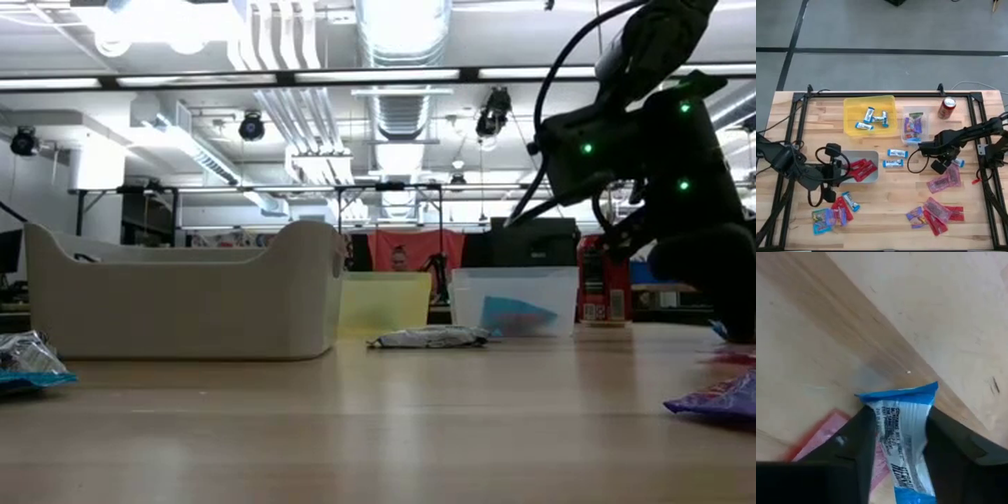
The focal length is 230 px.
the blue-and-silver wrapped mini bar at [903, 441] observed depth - 3.8 in
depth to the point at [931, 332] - 3.7 in
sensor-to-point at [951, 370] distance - 4.2 in
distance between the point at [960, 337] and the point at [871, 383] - 1.7 in
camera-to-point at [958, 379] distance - 4.4 in
